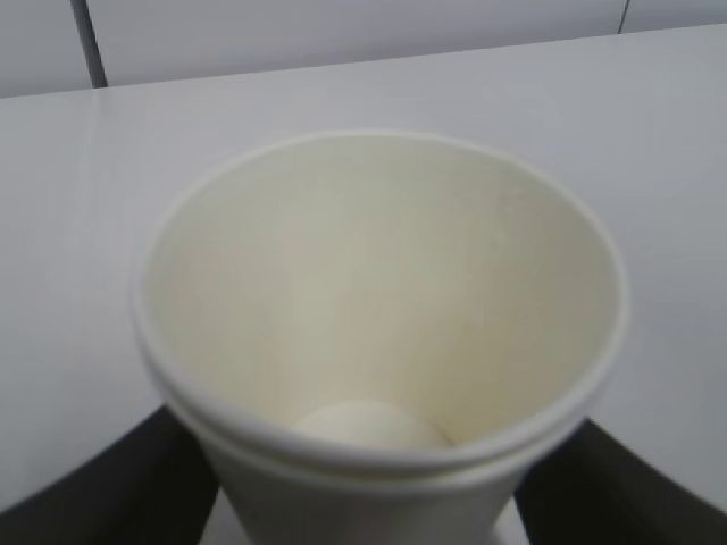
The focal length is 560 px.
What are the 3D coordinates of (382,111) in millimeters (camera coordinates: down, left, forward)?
(-81, -11, 319)

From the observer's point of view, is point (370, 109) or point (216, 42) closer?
point (370, 109)

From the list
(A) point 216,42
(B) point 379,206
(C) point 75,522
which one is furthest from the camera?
(A) point 216,42

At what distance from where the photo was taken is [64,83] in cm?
33.6

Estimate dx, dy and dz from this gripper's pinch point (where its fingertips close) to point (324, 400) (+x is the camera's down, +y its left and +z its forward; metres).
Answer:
(0.008, 0.013, 0.032)

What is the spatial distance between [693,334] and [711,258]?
0.049 metres

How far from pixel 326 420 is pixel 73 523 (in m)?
0.088

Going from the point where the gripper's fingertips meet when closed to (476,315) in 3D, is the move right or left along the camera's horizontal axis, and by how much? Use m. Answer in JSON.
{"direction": "right", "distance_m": 0.023}

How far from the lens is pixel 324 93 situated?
33.7cm

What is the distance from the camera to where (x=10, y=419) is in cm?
15.3

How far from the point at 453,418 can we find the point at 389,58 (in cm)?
32.2

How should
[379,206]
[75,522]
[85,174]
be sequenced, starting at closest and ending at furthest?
[75,522]
[379,206]
[85,174]

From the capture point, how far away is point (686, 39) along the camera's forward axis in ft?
1.455

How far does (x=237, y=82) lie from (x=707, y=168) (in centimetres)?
26.4

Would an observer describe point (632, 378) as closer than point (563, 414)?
No

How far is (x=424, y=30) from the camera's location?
0.406 m

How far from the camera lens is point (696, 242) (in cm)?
22.8

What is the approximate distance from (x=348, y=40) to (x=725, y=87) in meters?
0.248

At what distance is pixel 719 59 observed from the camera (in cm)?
40.6

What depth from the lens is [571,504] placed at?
9.0cm

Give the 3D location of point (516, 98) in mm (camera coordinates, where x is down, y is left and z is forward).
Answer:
(-95, -93, 341)

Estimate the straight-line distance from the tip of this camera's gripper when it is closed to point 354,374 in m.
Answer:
0.030

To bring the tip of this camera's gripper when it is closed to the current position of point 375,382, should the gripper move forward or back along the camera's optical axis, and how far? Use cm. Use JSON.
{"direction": "forward", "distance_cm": 3.1}

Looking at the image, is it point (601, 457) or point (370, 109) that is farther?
point (370, 109)

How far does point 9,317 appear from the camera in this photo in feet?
0.602

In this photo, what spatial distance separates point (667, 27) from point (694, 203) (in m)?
0.310

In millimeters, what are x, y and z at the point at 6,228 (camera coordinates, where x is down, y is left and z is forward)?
(-10, 140, 221)
